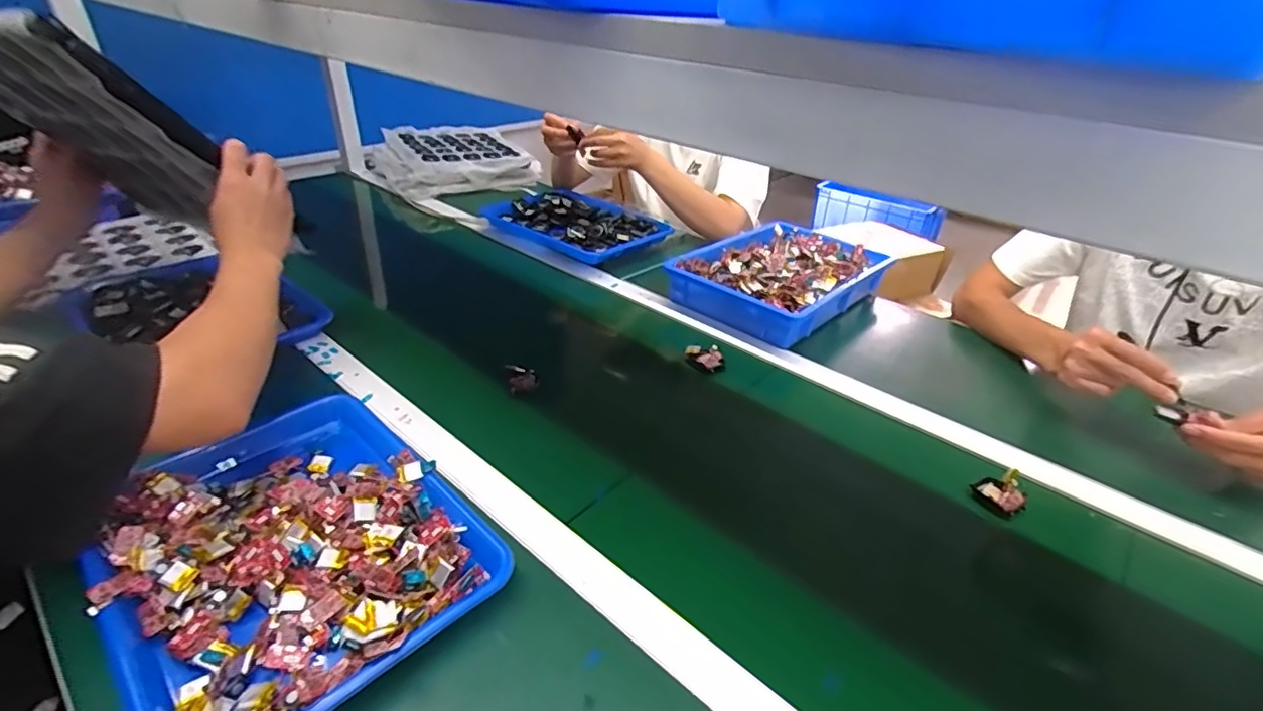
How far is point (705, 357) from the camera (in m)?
0.79
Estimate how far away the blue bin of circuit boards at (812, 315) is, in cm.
94.3
